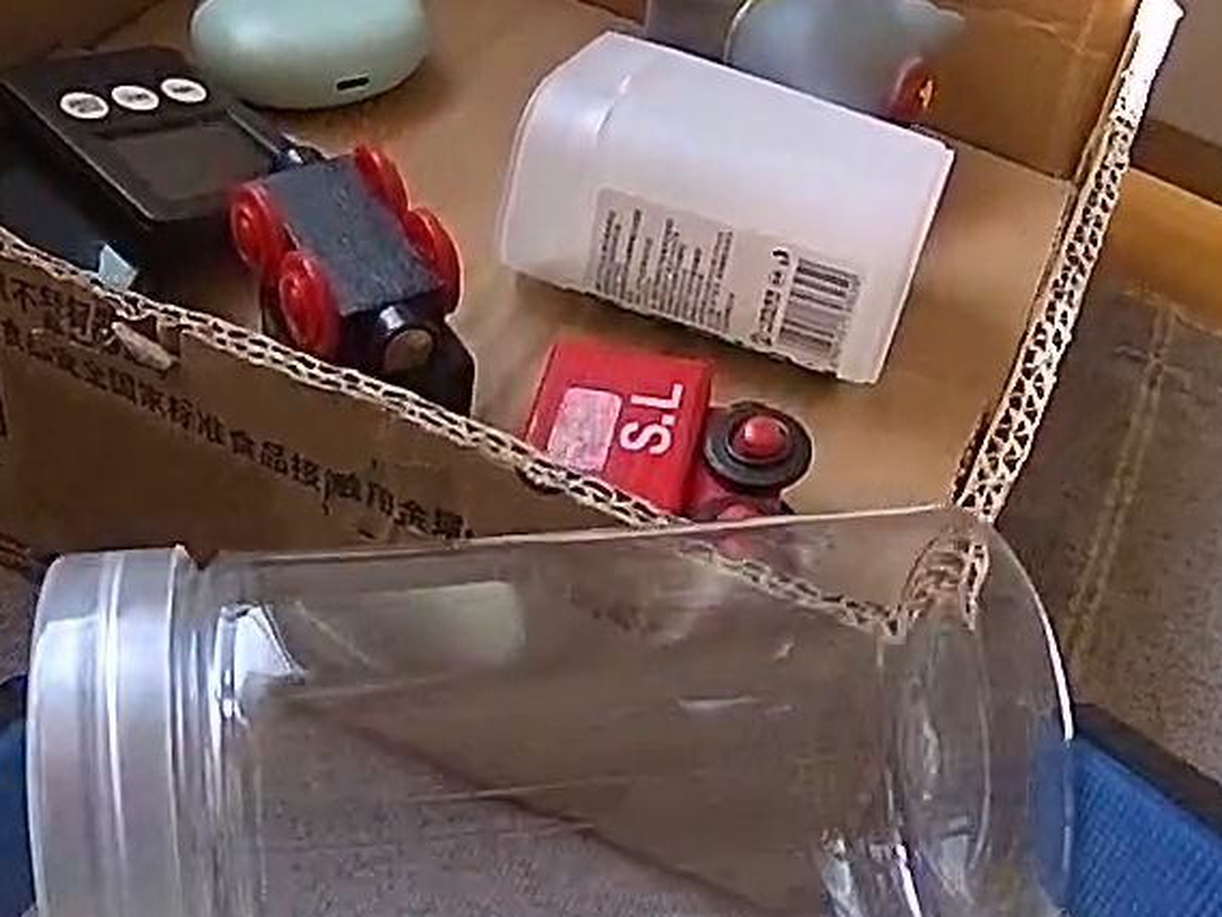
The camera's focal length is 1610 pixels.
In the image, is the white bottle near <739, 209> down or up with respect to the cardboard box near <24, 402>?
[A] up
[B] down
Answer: [A]
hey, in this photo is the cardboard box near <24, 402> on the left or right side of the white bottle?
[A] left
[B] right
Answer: [A]
